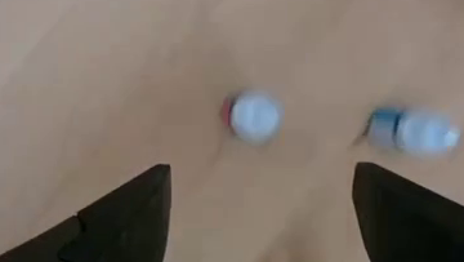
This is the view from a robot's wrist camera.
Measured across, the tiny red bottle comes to 2.3 centimeters.
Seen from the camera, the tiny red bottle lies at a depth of 16.5 centimeters.
